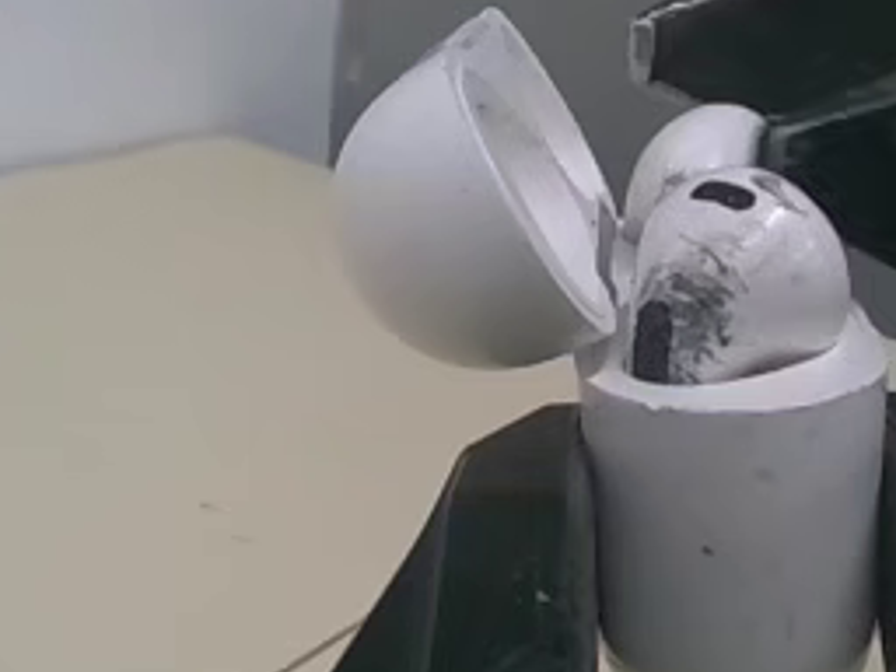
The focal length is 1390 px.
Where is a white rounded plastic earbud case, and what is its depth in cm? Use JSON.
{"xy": [736, 439], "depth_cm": 7.9}
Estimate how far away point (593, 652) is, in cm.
7.2
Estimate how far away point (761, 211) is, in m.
0.084
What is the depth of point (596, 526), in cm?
8.7
